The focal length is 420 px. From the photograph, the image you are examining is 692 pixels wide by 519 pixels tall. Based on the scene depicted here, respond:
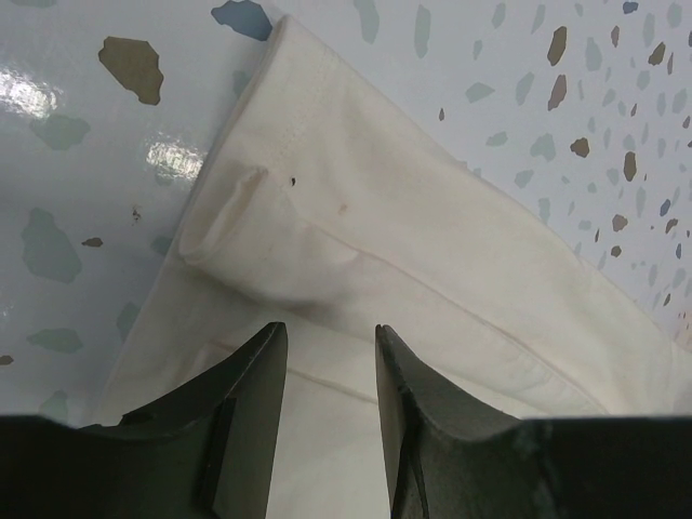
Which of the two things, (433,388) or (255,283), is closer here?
(433,388)

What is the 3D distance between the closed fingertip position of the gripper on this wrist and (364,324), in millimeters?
35

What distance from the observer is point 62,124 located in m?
0.116

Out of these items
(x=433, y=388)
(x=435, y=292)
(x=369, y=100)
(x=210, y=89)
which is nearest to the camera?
(x=433, y=388)

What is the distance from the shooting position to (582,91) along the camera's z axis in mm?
234

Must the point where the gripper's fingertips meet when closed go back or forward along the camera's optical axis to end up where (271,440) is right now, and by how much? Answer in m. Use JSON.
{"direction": "back", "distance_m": 0.030}

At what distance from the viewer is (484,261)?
21.4 centimetres

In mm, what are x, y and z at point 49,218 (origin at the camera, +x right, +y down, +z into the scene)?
(-87, -13, 119)

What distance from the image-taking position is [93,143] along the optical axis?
12.1 cm

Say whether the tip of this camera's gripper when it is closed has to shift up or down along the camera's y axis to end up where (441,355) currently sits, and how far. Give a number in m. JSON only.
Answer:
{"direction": "down", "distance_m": 0.020}

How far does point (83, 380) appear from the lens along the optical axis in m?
0.133

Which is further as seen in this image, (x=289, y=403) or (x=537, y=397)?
(x=537, y=397)

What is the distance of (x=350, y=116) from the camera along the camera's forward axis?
0.517 feet

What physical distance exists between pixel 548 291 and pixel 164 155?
0.216 m

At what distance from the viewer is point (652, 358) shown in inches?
13.28

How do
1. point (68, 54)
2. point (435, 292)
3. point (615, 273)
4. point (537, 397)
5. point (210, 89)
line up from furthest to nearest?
1. point (615, 273)
2. point (537, 397)
3. point (435, 292)
4. point (210, 89)
5. point (68, 54)

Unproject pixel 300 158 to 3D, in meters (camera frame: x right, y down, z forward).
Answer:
(-0.019, -0.038, 0.151)

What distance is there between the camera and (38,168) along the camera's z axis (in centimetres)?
11.6

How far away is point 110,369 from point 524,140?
0.211 m

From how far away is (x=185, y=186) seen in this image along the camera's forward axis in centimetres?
13.7

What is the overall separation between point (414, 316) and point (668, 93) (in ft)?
0.828

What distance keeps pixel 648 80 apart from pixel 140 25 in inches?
11.64

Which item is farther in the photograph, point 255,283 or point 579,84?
point 579,84

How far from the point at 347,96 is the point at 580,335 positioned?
22.4 centimetres

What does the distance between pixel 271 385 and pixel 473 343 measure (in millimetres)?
130

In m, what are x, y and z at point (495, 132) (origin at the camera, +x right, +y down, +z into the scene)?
(0.070, -0.064, 0.205)

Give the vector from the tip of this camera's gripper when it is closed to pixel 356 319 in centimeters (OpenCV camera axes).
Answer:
(1.0, -0.1, 2.9)
